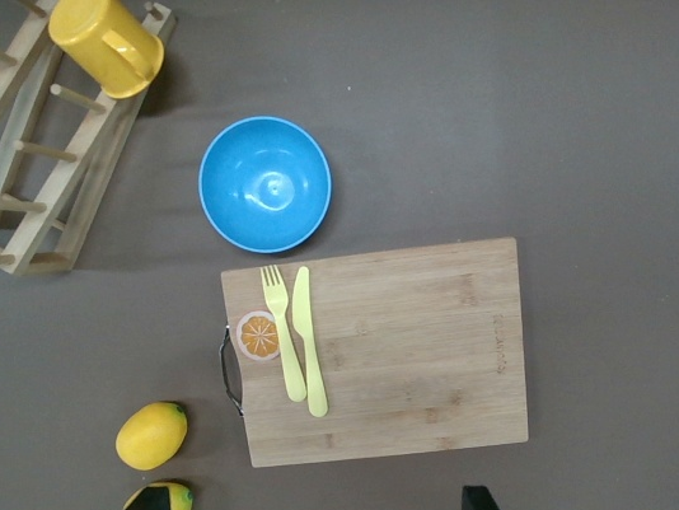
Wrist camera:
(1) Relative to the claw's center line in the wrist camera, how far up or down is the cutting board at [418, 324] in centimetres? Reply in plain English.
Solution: Looks like 1.2 centimeters up.
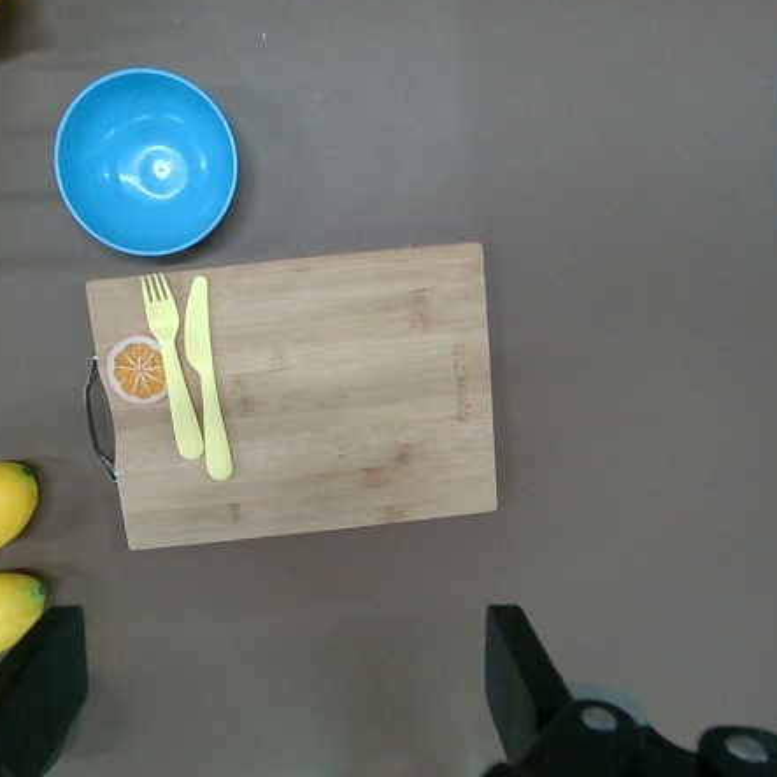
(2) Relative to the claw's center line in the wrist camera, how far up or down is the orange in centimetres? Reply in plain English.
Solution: Looks like 2.6 centimeters up.
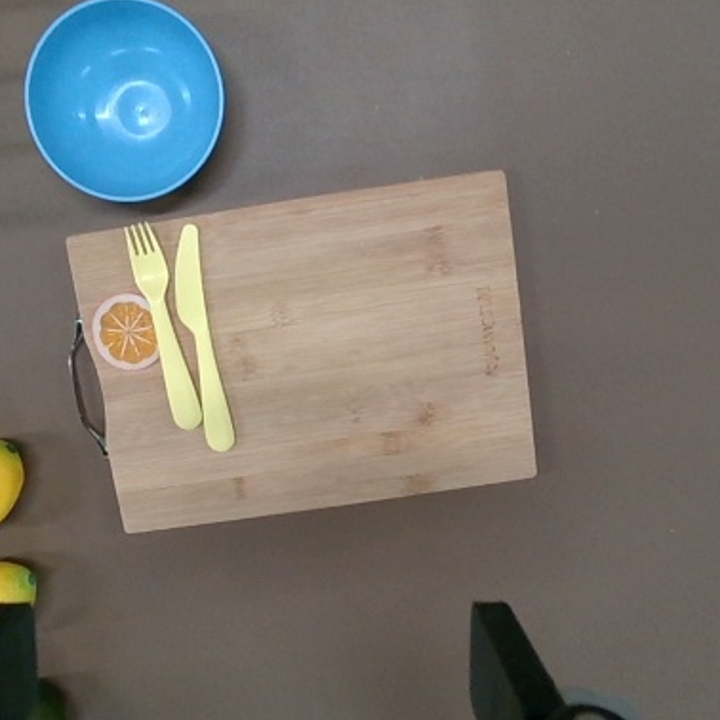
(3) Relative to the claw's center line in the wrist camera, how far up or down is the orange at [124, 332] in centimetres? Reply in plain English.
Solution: Looks like 3.4 centimeters up.
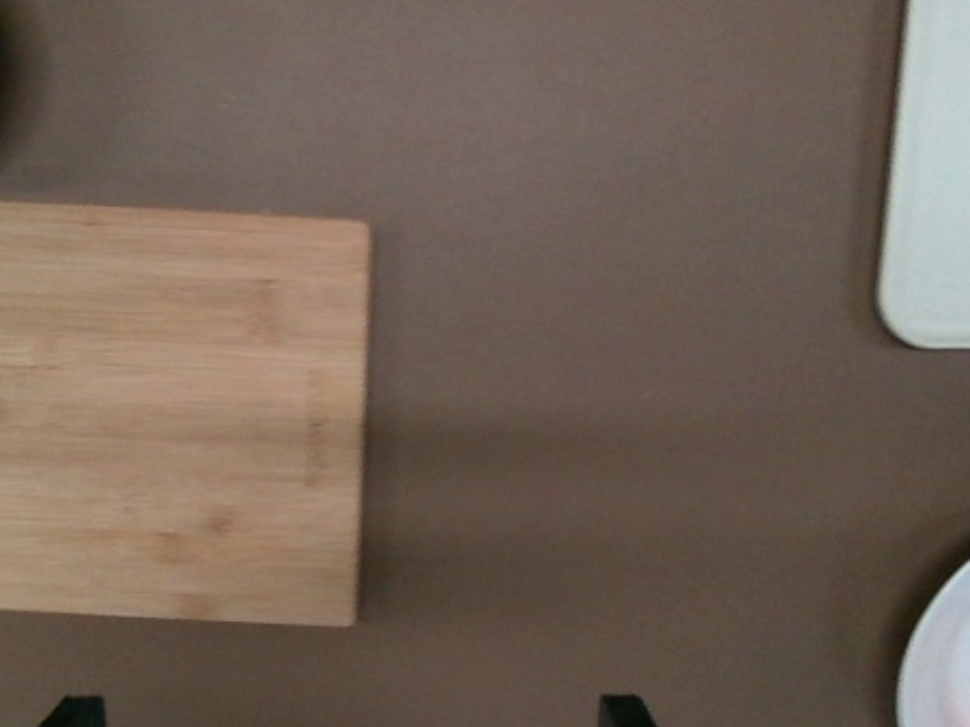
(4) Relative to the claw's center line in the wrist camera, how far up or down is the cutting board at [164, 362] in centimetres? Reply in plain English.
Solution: Looks like 5.6 centimeters up.
